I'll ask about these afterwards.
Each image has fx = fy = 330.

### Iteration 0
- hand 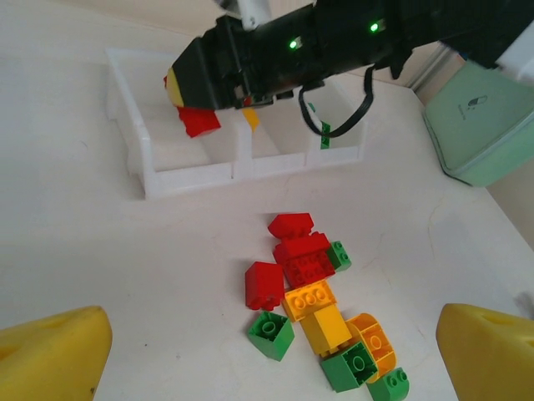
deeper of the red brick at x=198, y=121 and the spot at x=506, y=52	the red brick at x=198, y=121
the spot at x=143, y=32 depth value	0.55 m
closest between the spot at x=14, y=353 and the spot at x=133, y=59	the spot at x=14, y=353

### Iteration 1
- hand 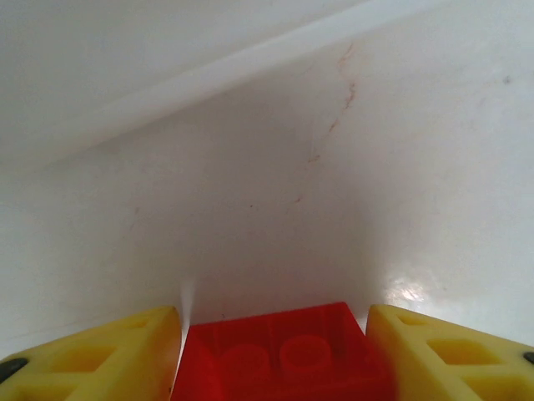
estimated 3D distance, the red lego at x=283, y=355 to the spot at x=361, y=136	0.06 m

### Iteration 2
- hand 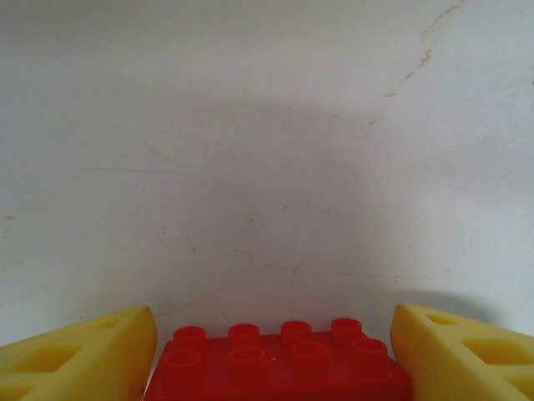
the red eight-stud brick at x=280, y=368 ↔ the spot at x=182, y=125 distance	0.07 m

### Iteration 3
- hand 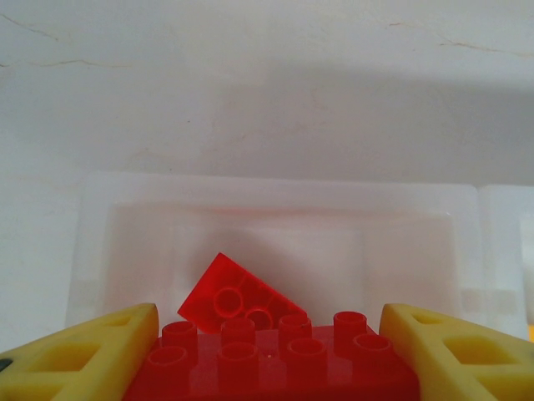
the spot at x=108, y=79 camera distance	0.18 m
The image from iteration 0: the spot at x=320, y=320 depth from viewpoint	0.33 m
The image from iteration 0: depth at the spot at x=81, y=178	0.35 m
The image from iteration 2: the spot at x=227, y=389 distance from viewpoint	0.07 m
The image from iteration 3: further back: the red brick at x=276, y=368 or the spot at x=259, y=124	the spot at x=259, y=124
